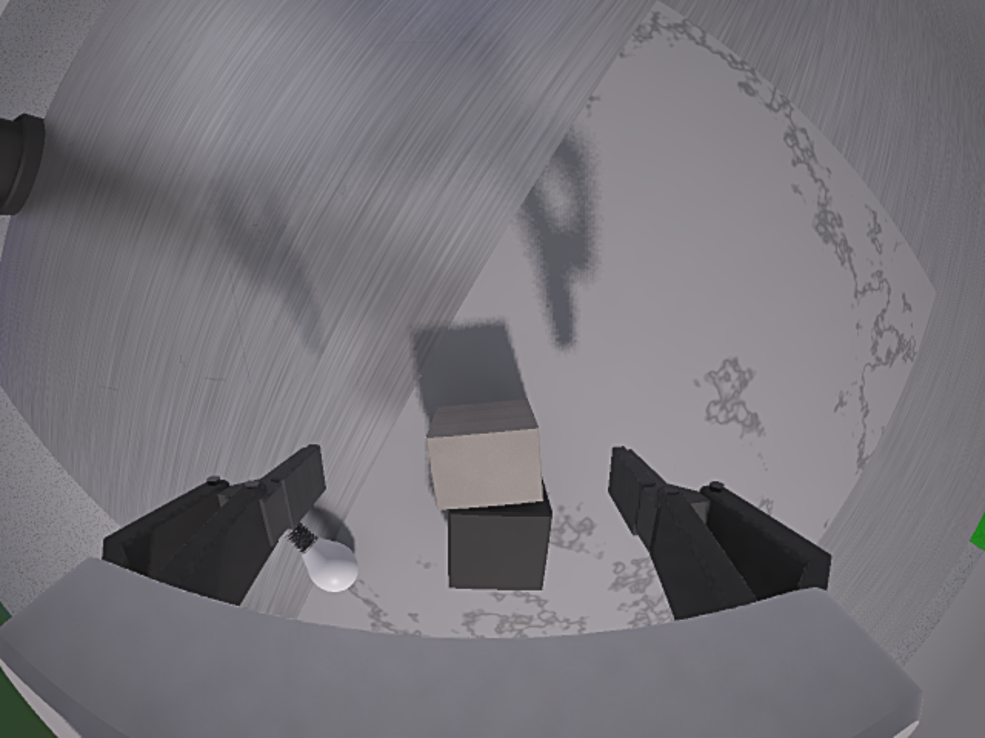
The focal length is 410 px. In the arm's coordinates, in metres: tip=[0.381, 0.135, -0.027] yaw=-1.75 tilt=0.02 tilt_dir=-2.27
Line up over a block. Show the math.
Block: at (485, 454)
Going straight down, the gripper lands at: (464, 462)
Gap right in the image ~ 0.008 m
Gap up in the image ~ 0.004 m
Image right, in the arm's axes = (cos(yaw), sin(yaw)) = (cos(-1.75), sin(-1.75)) = (-0.178, -0.984)
Image up, in the arm's axes = (-sin(yaw), cos(yaw)) = (0.984, -0.178)
Move = gap right * image right + gap up * image up = 0.008 * (-0.178, -0.984) + 0.004 * (0.984, -0.178) = (0.003, -0.009) m
Target = tip + move = (0.381, 0.135) + (0.003, -0.009) = (0.384, 0.126) m
Distance to move = sqrt(0.003**2 + (-0.009)**2) = 0.009 m
Already lined up (within 0.02 m)? 0.009 < 0.02, so yes
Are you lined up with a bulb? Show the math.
Bulb: at (325, 558)
Going straight down, the gripper lands at: (464, 462)
Gap right in the image ~ -0.074 m
Gap up in the image ~ -0.067 m
Image right, in the arm's axes = (cos(yaw), sin(yaw)) = (cos(-1.75), sin(-1.75)) = (-0.178, -0.984)
Image up, in the arm's axes = (-sin(yaw), cos(yaw)) = (0.984, -0.178)
Move = gap right * image right + gap up * image up = -0.074 * (-0.178, -0.984) + (-0.067) * (0.984, -0.178) = (-0.053, 0.085) m
Target = tip + move = (0.381, 0.135) + (-0.053, 0.085) = (0.328, 0.220) m
Distance to move = sqrt((-0.053)**2 + 0.085**2) = 0.100 m
Lined up (within 0.02 m)? 0.100 >= 0.02, so no
